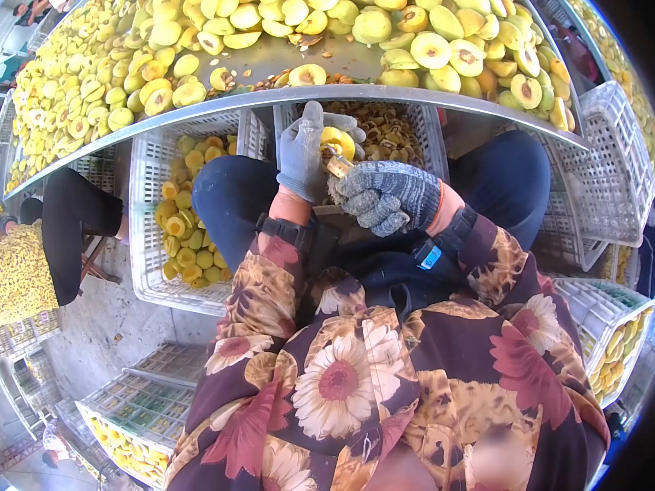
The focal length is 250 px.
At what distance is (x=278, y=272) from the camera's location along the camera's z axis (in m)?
0.31

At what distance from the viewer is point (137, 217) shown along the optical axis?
54.9 centimetres

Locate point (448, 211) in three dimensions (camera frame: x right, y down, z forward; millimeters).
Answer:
(141, -39, 267)

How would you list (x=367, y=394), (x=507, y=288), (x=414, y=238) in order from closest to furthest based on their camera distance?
(x=367, y=394), (x=507, y=288), (x=414, y=238)

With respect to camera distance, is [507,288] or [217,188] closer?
[507,288]

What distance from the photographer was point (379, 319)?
0.734ft

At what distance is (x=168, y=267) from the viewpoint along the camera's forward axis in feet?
2.25

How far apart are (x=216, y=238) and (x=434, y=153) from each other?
18.59 inches

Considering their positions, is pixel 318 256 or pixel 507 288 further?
pixel 318 256

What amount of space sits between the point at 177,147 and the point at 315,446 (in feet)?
2.93

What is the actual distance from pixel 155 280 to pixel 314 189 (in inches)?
24.76

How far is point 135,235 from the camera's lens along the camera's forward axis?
0.55m

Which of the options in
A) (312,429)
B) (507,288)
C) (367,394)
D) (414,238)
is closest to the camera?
(312,429)

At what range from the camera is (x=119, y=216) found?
71.3cm

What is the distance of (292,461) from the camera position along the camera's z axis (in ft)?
0.41

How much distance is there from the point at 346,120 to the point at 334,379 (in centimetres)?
26.9

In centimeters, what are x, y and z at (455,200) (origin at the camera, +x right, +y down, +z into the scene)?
(15.3, -5.2, 26.7)

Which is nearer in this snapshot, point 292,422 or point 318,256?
point 292,422

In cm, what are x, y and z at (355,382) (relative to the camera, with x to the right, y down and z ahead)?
(2.6, 11.0, 18.3)

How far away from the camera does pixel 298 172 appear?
28.7 centimetres

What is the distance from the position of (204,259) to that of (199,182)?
0.43 meters

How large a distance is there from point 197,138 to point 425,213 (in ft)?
2.44

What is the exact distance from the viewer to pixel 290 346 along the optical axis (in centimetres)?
25.8
